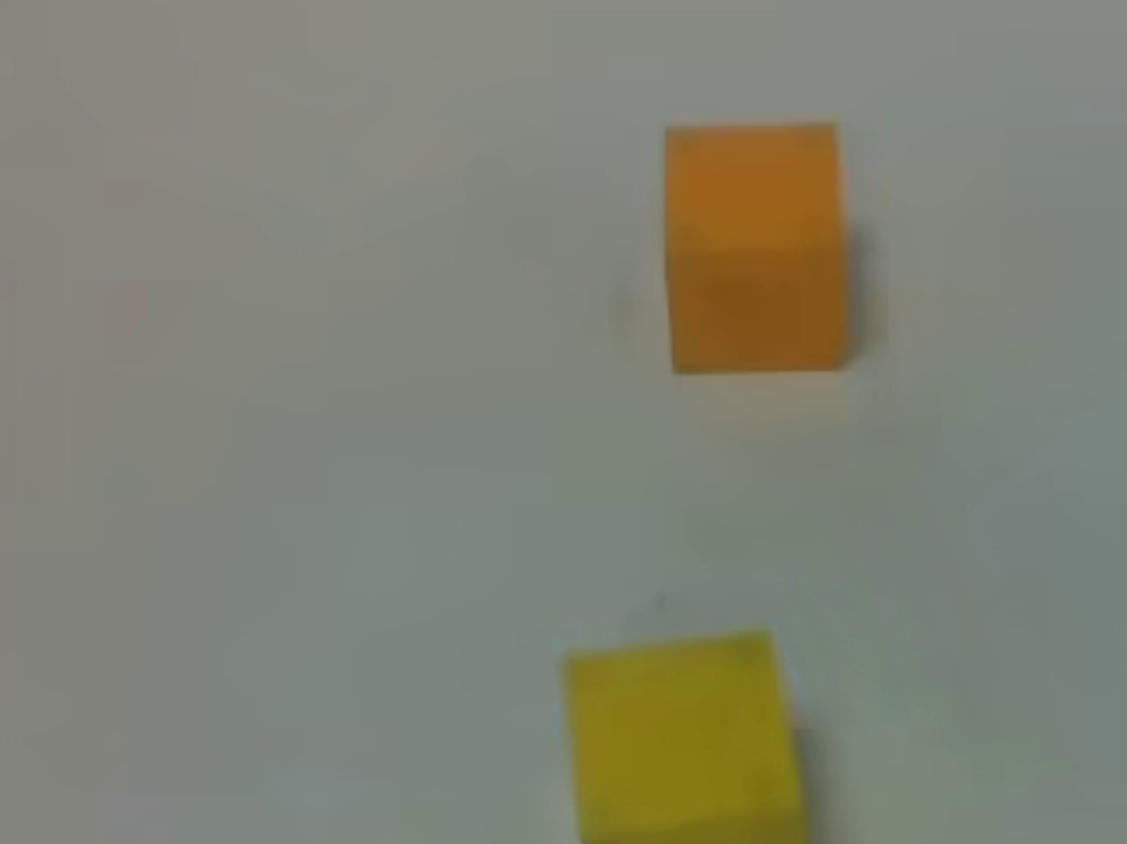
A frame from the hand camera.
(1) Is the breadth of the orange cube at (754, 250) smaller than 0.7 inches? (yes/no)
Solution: no
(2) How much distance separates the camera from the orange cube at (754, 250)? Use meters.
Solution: 0.469 meters
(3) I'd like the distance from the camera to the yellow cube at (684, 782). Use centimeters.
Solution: 38.2 centimeters
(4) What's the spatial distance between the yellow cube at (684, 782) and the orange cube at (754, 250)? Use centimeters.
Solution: 14.3 centimeters
